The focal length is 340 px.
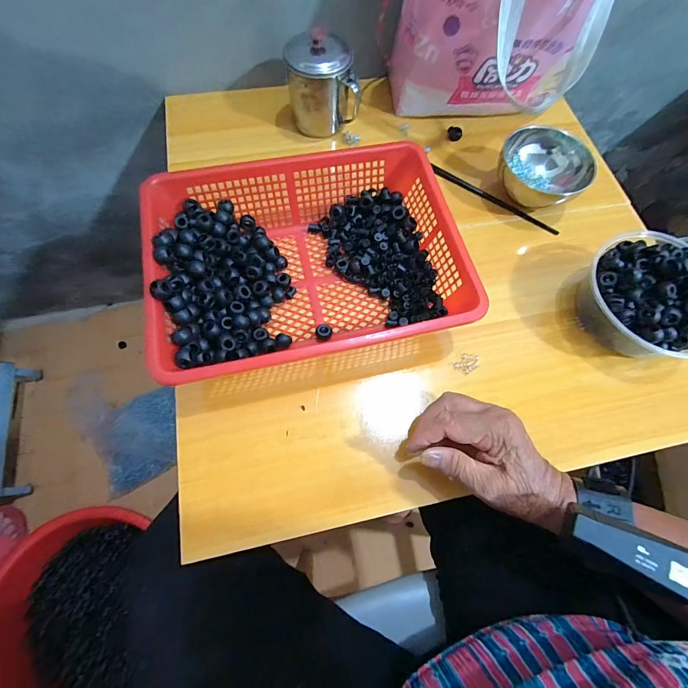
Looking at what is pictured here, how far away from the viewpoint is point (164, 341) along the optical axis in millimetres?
294

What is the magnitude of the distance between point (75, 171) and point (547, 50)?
2.363 ft

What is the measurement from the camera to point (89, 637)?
0.602 m

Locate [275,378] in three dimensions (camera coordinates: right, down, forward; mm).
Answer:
(-71, 36, 355)

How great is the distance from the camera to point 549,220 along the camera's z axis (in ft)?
1.462

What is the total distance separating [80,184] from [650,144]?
121.1 cm

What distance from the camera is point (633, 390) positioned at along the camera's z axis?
375 mm

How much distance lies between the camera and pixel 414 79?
44.9 cm

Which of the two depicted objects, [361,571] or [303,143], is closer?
[303,143]

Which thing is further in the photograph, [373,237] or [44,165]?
[44,165]

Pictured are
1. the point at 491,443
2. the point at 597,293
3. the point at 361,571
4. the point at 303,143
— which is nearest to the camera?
the point at 491,443

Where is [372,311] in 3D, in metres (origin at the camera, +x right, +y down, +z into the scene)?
(0.032, -0.036, 0.388)

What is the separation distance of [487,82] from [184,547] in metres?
0.615

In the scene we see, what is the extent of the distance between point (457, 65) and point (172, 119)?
38.9 cm

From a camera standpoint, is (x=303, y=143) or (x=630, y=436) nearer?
(x=630, y=436)

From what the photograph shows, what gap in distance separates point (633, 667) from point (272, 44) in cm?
70.4

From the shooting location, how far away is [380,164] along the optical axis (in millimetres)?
392

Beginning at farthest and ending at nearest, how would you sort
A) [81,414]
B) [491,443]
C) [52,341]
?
[52,341], [81,414], [491,443]

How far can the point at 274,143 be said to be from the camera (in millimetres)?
484

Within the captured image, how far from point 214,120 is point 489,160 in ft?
1.287

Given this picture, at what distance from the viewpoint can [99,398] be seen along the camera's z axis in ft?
2.203

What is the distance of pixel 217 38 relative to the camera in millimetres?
459

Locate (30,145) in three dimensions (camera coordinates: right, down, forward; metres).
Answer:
(-0.493, -0.313, 0.541)
